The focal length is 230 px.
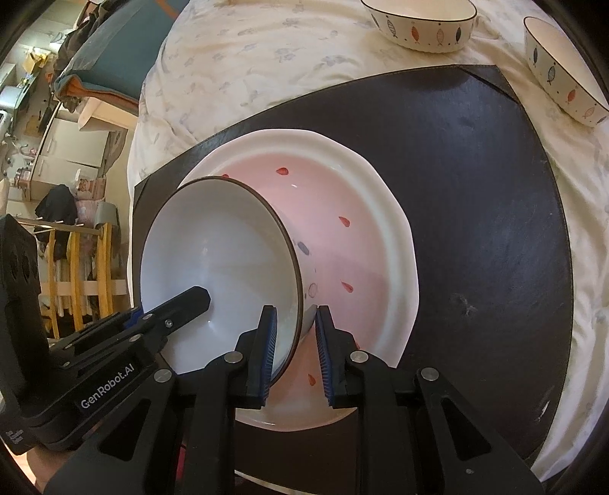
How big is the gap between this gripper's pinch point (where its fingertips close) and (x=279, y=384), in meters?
0.055

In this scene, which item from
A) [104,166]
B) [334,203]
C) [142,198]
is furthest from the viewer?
[104,166]

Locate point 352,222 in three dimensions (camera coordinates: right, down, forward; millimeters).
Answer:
(33, -18, 134)

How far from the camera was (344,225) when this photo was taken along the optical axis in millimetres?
138

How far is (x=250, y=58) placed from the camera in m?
0.222

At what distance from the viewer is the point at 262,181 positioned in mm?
163

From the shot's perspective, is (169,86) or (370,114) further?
(169,86)

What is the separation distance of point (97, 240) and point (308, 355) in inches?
64.03

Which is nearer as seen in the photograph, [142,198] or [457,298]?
[457,298]

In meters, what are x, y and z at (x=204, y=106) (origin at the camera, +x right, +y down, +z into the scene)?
(-0.117, -0.191, 0.245)

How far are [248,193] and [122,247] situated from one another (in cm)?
160.5

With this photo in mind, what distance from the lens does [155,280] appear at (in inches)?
5.39

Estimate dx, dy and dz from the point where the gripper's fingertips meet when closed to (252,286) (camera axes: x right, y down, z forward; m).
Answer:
(-0.029, -0.015, 0.024)

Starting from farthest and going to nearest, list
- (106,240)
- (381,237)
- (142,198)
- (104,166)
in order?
1. (104,166)
2. (106,240)
3. (142,198)
4. (381,237)

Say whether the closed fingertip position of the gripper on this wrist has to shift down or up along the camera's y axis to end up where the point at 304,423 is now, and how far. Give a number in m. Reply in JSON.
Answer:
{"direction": "down", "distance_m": 0.064}

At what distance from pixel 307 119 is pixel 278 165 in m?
0.068

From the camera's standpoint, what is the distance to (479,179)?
0.390 feet

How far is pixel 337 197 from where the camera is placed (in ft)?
0.448

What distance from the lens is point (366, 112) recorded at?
0.517 ft

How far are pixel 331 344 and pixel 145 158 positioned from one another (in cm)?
37.7

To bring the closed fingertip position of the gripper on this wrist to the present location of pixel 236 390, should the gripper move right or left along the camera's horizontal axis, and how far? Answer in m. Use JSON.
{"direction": "left", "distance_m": 0.020}

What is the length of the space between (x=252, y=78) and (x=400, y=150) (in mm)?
196

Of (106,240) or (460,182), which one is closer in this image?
(460,182)

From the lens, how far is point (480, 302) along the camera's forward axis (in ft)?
0.379

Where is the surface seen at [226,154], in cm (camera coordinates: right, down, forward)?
(-5.1, -7.3, 15.7)

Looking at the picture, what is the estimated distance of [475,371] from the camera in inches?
4.36

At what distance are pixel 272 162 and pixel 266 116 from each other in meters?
0.087
